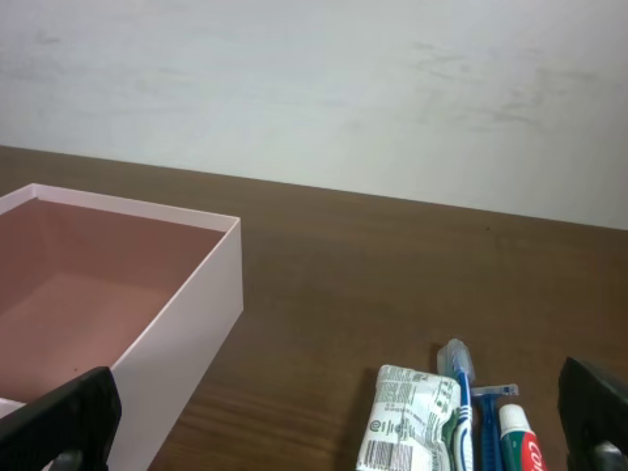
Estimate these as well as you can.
I want to touch the toothpaste tube seen at x=518, y=442. How should I move, in my own frame? No need to be exact. Say it as you would aloud.
Right twelve centimetres, down fifteen centimetres, forward eleven centimetres
